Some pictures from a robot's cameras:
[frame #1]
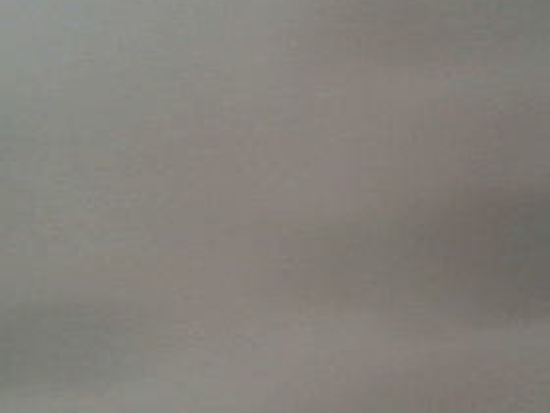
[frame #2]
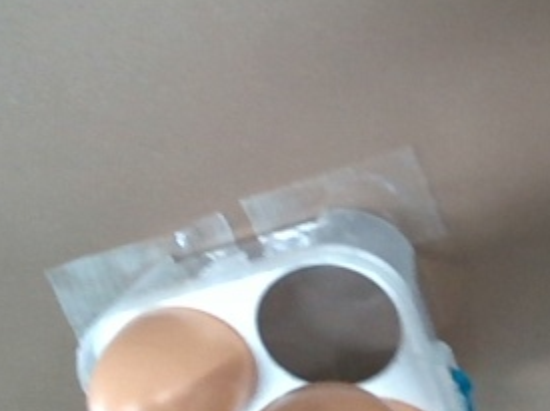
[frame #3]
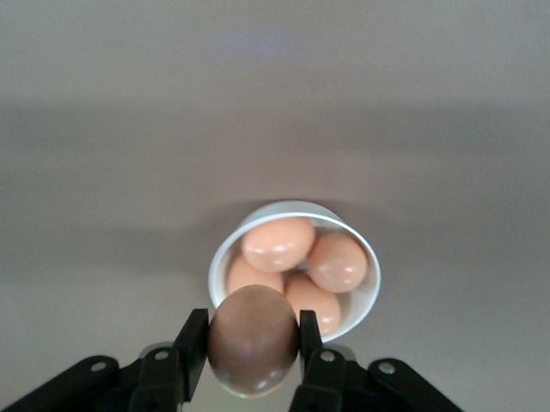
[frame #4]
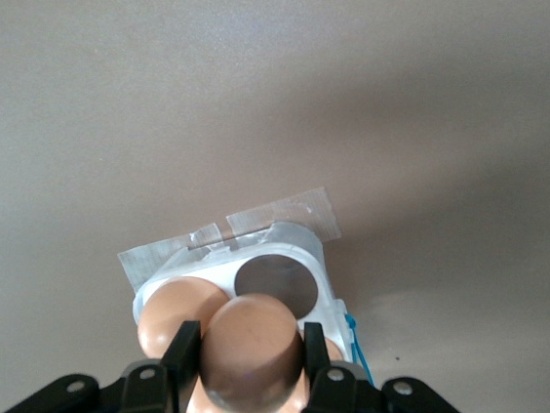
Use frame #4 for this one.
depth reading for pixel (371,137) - 18.5 centimetres
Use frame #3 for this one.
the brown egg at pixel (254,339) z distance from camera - 13.7 centimetres
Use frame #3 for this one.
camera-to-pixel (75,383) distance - 10.1 centimetres
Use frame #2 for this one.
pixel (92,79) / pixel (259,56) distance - 5.2 centimetres
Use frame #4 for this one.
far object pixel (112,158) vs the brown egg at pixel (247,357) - pixel (112,158)
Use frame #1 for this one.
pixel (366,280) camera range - 32.3 centimetres
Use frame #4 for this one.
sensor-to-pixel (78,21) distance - 18.5 centimetres
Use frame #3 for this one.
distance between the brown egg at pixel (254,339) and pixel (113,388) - 5.4 centimetres
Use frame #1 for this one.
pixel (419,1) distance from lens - 27.9 centimetres
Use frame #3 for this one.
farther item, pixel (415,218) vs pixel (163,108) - pixel (415,218)
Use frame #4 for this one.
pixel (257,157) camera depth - 19.6 centimetres
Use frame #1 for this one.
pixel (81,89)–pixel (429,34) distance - 13.3 centimetres
